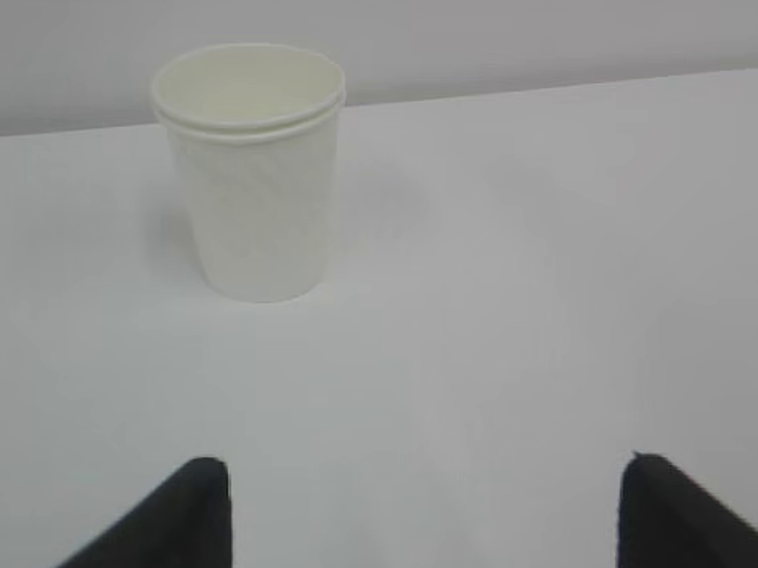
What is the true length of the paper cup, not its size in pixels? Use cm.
Approximately 10.3 cm.
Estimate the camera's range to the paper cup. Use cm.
It's about 28.5 cm away.
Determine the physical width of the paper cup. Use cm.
Around 5.8 cm across.
